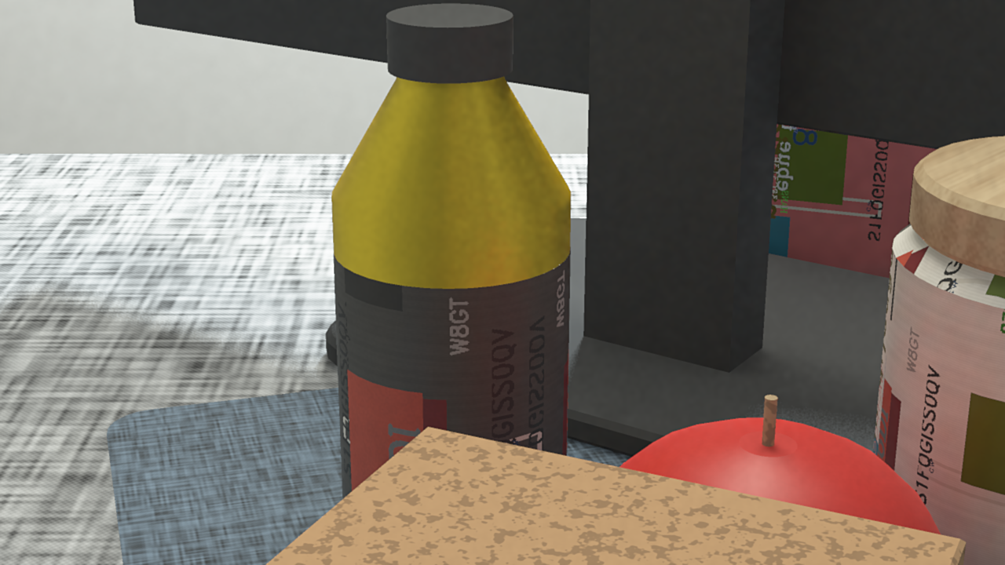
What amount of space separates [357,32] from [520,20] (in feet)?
0.243

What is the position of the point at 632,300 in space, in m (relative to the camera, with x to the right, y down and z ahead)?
(0.043, 0.006, 0.518)

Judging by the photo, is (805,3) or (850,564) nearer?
(850,564)

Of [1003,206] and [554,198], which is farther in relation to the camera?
[554,198]

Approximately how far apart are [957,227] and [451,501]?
14.7cm

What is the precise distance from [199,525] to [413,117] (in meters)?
0.140

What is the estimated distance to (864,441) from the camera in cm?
45.9

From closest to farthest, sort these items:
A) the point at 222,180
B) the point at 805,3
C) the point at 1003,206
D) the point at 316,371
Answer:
the point at 1003,206 → the point at 805,3 → the point at 316,371 → the point at 222,180

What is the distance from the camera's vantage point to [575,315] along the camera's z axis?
0.552m

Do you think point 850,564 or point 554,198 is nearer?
point 850,564

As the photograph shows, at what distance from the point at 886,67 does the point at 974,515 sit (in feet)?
0.567

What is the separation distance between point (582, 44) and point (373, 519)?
1.044 feet

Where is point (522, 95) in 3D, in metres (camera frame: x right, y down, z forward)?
(0.045, -0.424, 3.542)

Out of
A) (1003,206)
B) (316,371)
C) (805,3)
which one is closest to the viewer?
(1003,206)

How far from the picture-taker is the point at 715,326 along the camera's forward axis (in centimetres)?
50.3

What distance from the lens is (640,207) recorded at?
1.660ft

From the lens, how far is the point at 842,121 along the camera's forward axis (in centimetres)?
48.6

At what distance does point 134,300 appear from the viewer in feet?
1.951

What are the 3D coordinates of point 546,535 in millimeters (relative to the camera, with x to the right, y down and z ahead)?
(7, 38, 235)

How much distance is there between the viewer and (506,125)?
0.367 m

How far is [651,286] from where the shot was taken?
512 mm

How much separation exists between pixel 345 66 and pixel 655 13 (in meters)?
3.047

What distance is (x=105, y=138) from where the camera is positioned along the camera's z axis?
347.7 cm
